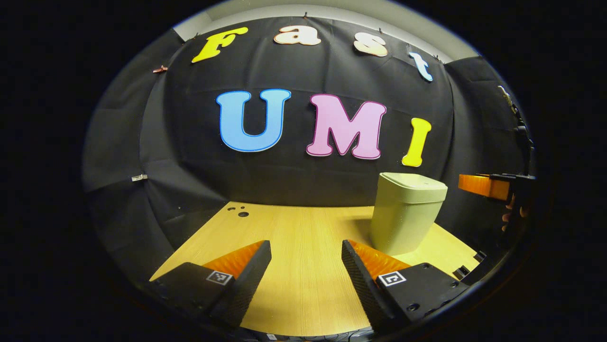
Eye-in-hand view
line length the wooden table near (303, 285) to the pale green garbage bin near (407, 216) ... 0.357 meters.
real distance the spot at (220, 242) to the spot at (377, 196) ... 0.620 meters.
farther one between the wooden table near (303, 285) and the spot at (196, 244) ... The spot at (196, 244).
